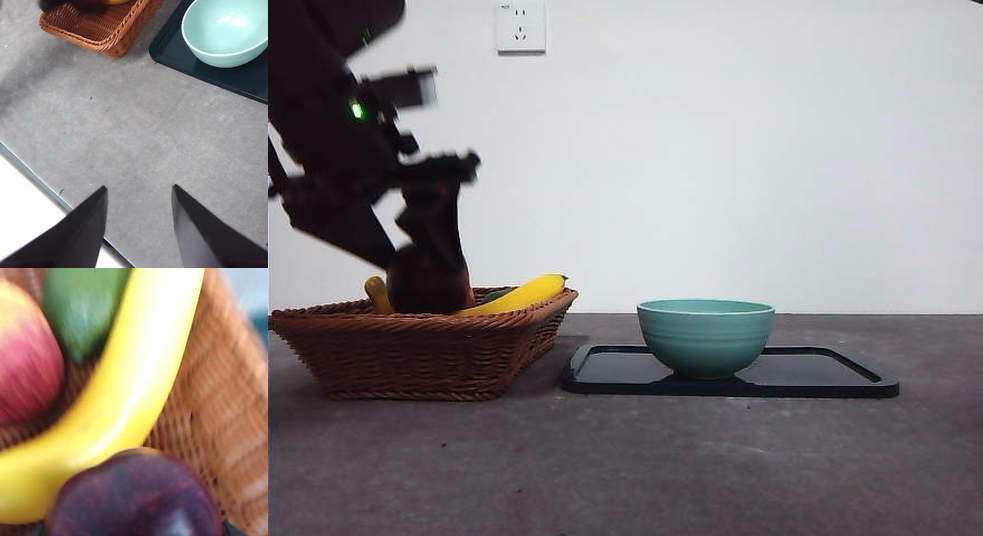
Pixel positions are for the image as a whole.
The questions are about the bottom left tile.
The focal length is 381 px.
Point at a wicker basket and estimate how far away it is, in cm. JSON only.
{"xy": [263, 469], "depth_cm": 19.3}
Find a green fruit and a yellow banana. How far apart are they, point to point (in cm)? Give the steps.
Green fruit: at (83, 296), depth ≈ 21.2 cm
Yellow banana: at (113, 400), depth ≈ 19.3 cm
Difference across the image ≈ 6.2 cm
Depth difference = 21.2 - 19.3 = 1.9 cm
Distance = sqrt(difference across the image^2 + depth difference^2) = sqrt(6.2^2 + 1.9^2) = 6.5 cm
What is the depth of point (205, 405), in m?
0.228
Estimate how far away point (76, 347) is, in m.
0.218
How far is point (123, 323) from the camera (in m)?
0.206
